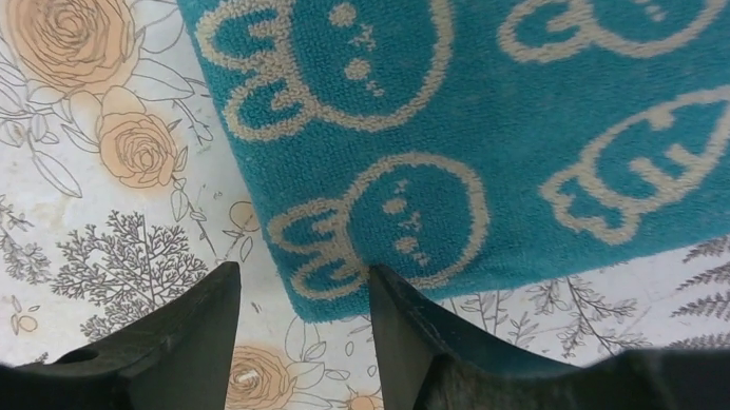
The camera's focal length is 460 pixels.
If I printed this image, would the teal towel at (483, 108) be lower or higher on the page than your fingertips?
Higher.

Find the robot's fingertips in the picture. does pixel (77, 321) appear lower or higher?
Lower.

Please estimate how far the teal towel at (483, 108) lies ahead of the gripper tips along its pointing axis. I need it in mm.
24 mm.

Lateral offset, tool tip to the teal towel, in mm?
Right: 51 mm.

